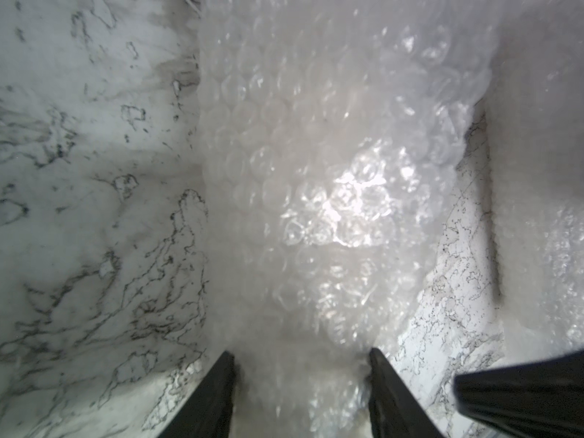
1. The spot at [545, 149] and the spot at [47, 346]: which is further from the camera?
The spot at [545, 149].
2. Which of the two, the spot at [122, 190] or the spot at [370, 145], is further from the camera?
The spot at [122, 190].
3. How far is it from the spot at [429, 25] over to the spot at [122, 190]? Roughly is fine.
Around 12 centimetres.
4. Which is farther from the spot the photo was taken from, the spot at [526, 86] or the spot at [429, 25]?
The spot at [526, 86].
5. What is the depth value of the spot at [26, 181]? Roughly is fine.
Around 9 centimetres.
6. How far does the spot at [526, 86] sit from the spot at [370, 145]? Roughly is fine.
Around 19 centimetres.
